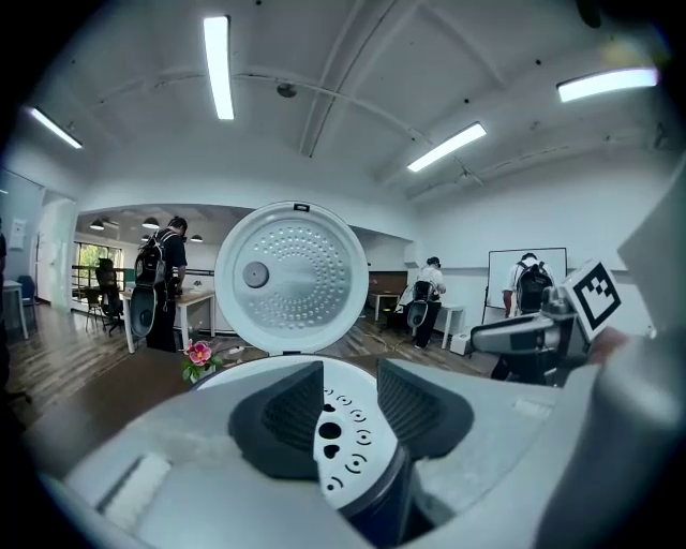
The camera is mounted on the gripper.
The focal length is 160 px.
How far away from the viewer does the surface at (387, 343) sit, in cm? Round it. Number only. 267
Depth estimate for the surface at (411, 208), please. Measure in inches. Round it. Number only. 139
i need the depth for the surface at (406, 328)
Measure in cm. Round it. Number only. 331
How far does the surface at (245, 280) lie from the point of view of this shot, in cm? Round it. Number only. 24
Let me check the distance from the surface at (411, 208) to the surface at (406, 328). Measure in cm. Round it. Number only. 278
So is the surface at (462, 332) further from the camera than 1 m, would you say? Yep.
